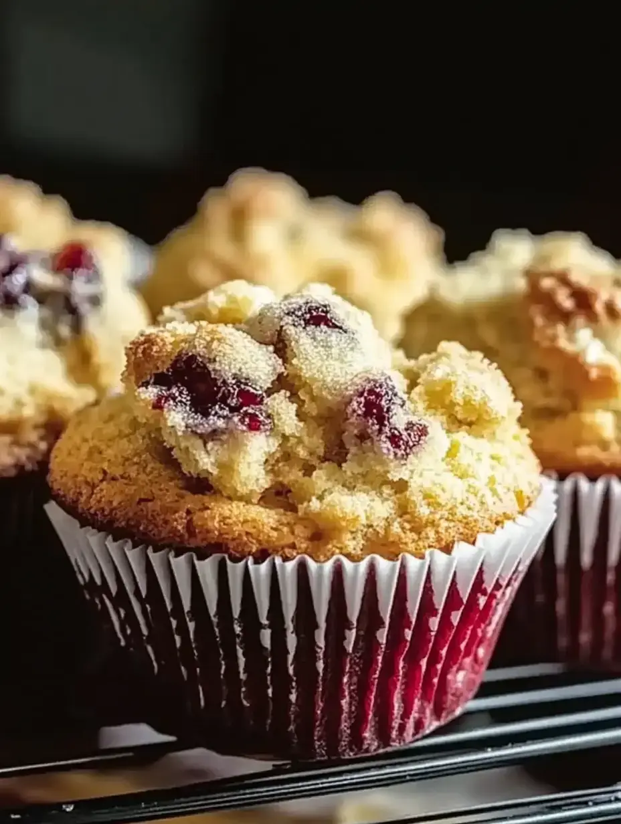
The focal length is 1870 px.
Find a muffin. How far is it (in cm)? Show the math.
Pixel: (299, 522)
Edges: (122, 394), (485, 657)
Span in the image = sqrt((485 - 122)^2 + (657 - 394)^2) = 448 px
Actual span ≈ 6.2 cm
Distance from the camera = focal length * actual span / span in the image = 1870 * 6.2 / 448 = 25.9 cm
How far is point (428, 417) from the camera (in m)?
0.261
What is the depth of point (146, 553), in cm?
25.6
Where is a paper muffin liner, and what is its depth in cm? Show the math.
Pixel: (311, 637)
Edges: (117, 637), (496, 633)
Span in the image = sqrt((496 - 117)^2 + (637 - 633)^2) = 379 px
Actual span ≈ 5.4 cm
Distance from the camera = focal length * actual span / span in the image = 1870 * 5.4 / 379 = 26.6 cm
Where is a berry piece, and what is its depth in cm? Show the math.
Pixel: (206, 398)
Edges: (148, 378), (270, 421)
Span in the image = sqrt((270 - 148)^2 + (421 - 378)^2) = 129 px
Actual span ≈ 1.8 cm
Distance from the camera = focal length * actual span / span in the image = 1870 * 1.8 / 129 = 26.1 cm
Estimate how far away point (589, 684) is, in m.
0.287
